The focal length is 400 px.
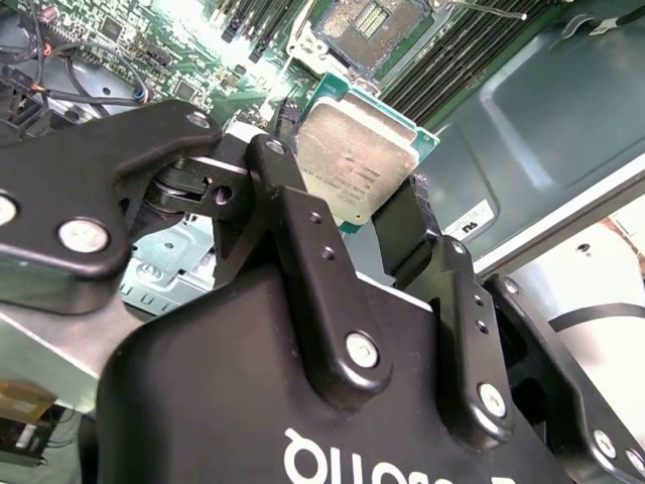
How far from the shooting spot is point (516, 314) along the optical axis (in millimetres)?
111

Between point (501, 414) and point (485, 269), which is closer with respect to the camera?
point (501, 414)

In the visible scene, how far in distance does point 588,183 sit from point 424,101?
14.3 cm

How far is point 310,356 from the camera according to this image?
6.7 cm

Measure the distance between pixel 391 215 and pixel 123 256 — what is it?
111mm

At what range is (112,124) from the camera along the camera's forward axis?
87 millimetres

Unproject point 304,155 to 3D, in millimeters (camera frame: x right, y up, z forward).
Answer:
(-6, 32, 151)

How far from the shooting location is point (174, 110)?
4.17 inches

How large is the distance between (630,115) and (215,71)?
250mm

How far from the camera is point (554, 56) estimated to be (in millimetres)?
247

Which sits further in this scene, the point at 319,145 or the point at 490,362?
the point at 319,145

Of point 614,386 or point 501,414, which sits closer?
point 501,414

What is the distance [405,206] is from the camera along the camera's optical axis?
15.0 cm

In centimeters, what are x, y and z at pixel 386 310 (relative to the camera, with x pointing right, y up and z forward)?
(1.5, -1.5, 8.8)

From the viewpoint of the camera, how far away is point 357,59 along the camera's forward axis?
27.4cm

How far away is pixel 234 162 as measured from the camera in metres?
0.116

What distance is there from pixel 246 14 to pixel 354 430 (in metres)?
0.267

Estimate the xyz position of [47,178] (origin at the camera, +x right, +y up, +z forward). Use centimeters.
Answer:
(-4.6, 1.0, 6.6)

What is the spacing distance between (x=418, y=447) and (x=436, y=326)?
0.033 m

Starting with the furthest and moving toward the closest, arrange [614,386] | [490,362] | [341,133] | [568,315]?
[568,315] > [614,386] > [341,133] > [490,362]

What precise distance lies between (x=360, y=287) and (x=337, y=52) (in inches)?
9.27

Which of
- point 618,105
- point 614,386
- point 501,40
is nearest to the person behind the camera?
point 618,105

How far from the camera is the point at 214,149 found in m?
0.113
